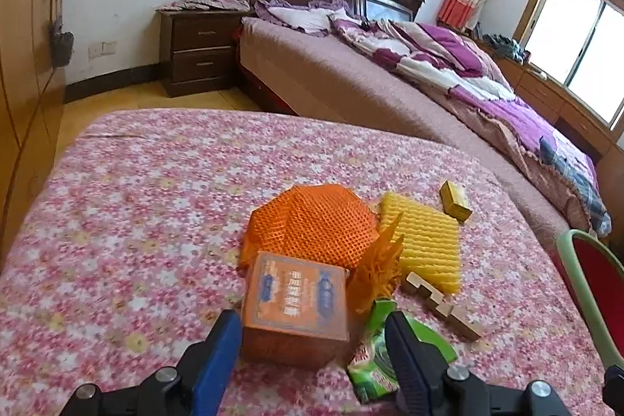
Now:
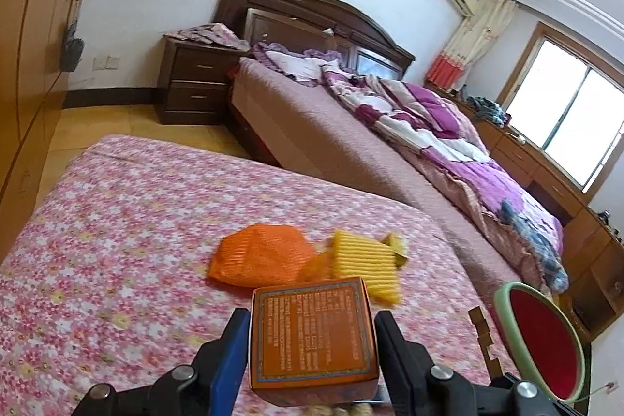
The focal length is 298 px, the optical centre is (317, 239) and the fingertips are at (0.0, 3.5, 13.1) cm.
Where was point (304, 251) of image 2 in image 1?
[360, 215]
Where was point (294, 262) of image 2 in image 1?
[350, 230]
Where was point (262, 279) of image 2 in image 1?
[312, 258]
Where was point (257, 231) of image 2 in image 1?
[296, 196]
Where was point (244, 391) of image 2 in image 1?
[307, 411]
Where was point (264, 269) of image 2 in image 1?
[314, 245]
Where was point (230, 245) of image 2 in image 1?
[264, 220]
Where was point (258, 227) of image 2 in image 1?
[296, 190]
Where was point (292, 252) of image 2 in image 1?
[345, 218]
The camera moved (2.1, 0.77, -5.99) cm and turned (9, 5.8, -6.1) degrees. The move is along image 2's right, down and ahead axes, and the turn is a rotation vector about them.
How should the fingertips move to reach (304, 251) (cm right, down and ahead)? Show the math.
In image 1: (360, 215)
Lens distortion: small
Corrected for the turn = (360, 215) rotated by (-9, -5.8, 6.1) degrees = (329, 265)
Parallax in x = 329 − 304 = 25 px
Pixels from centre = 329 − 317 = 12 px
Depth = (focal length × move right − pixels from centre × move ahead) ÷ parallax = (298 × 2.1 − 12 × (-5.99)) ÷ 25 = (625.8 − (-71.88)) ÷ 25 = 697.68 ÷ 25 = 27.9 cm
Right of the camera = (x − centre x) × depth ÷ focal length = (304 − 317) × 27.9 ÷ 298 = -1.2 cm
Down from the camera = (y − centre y) × depth ÷ focal length = (251 − 239) × 27.9 ÷ 298 = 1.1 cm
Offset = (right, down, depth) − fingertips = (-1.2, 1.1, 27.9) − (0.0, 3.5, 13.1) = (-1.2, -2.4, 14.8) cm
Between the fingers? no
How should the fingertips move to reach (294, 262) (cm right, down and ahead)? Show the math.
In image 1: (350, 230)
Lens distortion: small
Corrected for the turn = (350, 230) rotated by (-9, -5.8, 6.1) degrees = (318, 279)
Parallax in x = 318 − 294 = 24 px
Pixels from centre = 318 − 317 = 1 px
Depth = (focal length × move right − pixels from centre × move ahead) ÷ parallax = (298 × 2.1 − 1 × (-5.99)) ÷ 24 = (625.8 − (-5.99)) ÷ 24 = 631.79 ÷ 24 = 26.3 cm
Right of the camera = (x − centre x) × depth ÷ focal length = (294 − 317) × 26.3 ÷ 298 = -2.0 cm
Down from the camera = (y − centre y) × depth ÷ focal length = (262 − 239) × 26.3 ÷ 298 = 2.0 cm
Offset = (right, down, depth) − fingertips = (-2.0, 2.0, 26.3) − (0.0, 3.5, 13.1) = (-2.0, -1.5, 13.2) cm
Between the fingers? no
